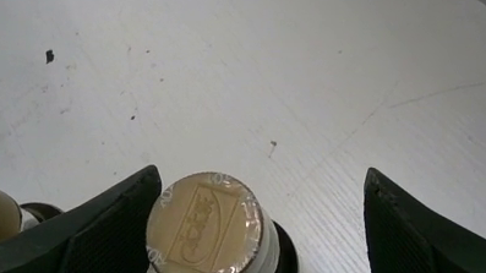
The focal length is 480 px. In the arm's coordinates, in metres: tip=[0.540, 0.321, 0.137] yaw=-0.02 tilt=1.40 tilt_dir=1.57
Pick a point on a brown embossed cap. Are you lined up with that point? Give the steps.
Brown embossed cap: at (211, 238)
Where the gripper would land if lowered straight down: (291, 266)
Error right in the picture: about -0.006 m
Error up in the picture: about -0.027 m (as if seen from straight overhead; perspective puts the point's pixel above the landing spot)
Picture right, in the arm's axes = (cos(yaw), sin(yaw)) = (cos(-0.02), sin(-0.02)) = (1.000, -0.020)
Picture up, in the arm's axes = (-sin(yaw), cos(yaw)) = (0.020, 1.000)
Move = error right * picture right + error up * picture up = -0.006 * (1.000, -0.020) + (-0.027) * (0.020, 1.000) = (-0.007, -0.027) m
New position = tip + move = (0.540, 0.321) + (-0.007, -0.027) = (0.533, 0.294) m
Distance to move = sqrt((-0.007)^2 + (-0.027)^2) = 0.028 m
Lined up (within 0.02 m)? 0.028 >= 0.02, so no
